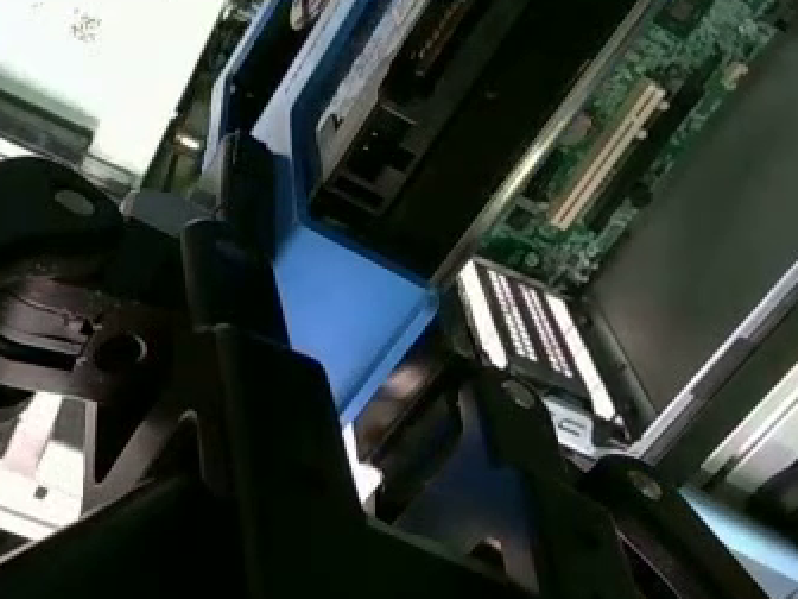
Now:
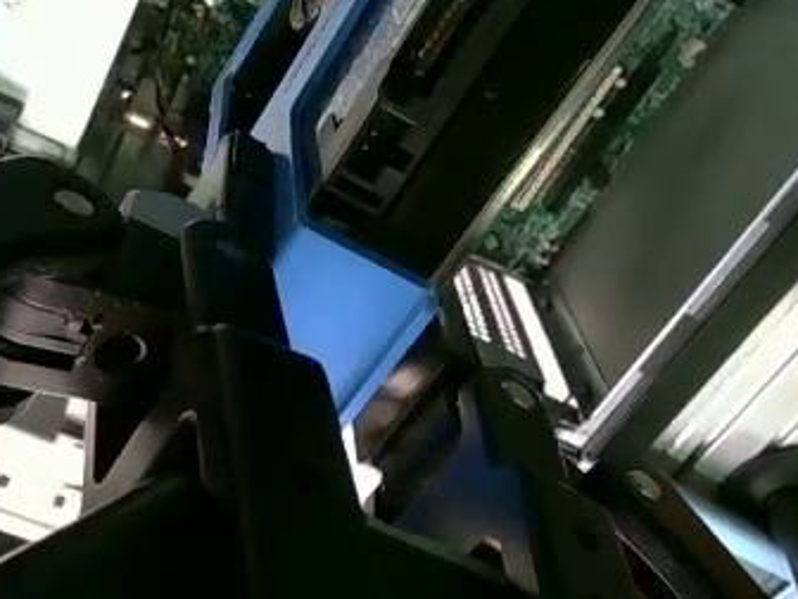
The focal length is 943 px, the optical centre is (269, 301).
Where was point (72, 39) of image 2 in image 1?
[144, 70]
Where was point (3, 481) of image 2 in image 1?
[40, 493]
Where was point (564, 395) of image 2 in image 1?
[610, 414]
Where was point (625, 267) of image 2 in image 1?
[671, 287]
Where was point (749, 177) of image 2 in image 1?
out of view
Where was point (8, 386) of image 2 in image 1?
on the gripper
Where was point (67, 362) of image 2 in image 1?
on the gripper
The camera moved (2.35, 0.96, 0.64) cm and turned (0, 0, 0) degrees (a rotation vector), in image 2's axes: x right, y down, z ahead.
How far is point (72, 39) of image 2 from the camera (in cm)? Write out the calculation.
Same point in image 1: (144, 70)
Lens distortion: small
Without the rotation = (144, 70) rotated by (0, 0, 0) degrees = (144, 70)
Disparity in x = 144 - 72 = 72 px
Pixels from centre = 144 - 269 = -125 px
Depth = (focal length · move right - pixels from centre · move ahead) / disparity = (943 · 2.35 - (-125) · 0.64) / 72 = (2216.05 - (-80)) / 72 = 2296.05 / 72 = 31.9 cm
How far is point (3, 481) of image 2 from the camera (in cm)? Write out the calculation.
Same point in image 1: (40, 493)
Lens distortion: small
Without the rotation = (40, 493) rotated by (0, 0, 0) degrees = (40, 493)
Disparity in x = 40 - 3 = 37 px
Pixels from centre = 40 - 269 = -229 px
Depth = (focal length · move right - pixels from centre · move ahead) / disparity = (943 · 2.35 - (-229) · 0.64) / 37 = (2216.05 - (-146.56)) / 37 = 2362.61 / 37 = 63.9 cm
